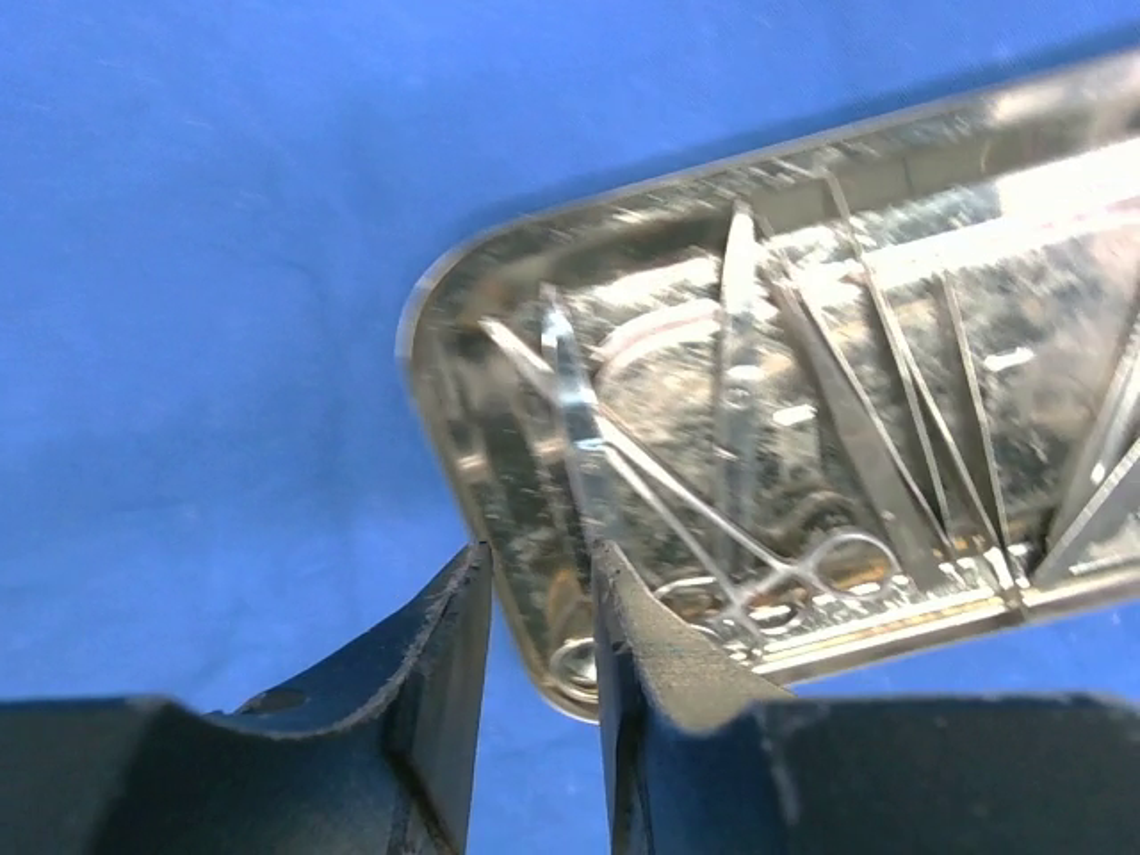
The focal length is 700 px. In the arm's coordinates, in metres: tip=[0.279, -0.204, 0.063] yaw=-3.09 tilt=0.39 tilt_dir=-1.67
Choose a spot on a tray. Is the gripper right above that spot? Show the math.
Tray: pixel (467, 382)
Spot straight below the gripper: (538, 449)
Error right in the picture ≈ -0.018 m
Error up in the picture ≈ 0.020 m
Picture right, in the arm's axes = (cos(yaw), sin(yaw)) = (cos(-3.09), sin(-3.09)) = (-0.999, -0.052)
Picture up, in the arm's axes = (-sin(yaw), cos(yaw)) = (0.052, -0.999)
Move = error right · picture right + error up · picture up = -0.018 · (-0.999, -0.052) + 0.020 · (0.052, -0.999) = (0.019, -0.019) m
Goal = tip + move = (0.279, -0.204) + (0.019, -0.019) = (0.298, -0.223) m
Length of the move = √(0.019² + (-0.019)²) = 0.027 m
Lined up (within 0.02 m)? 0.027 ≥ 0.02, so no
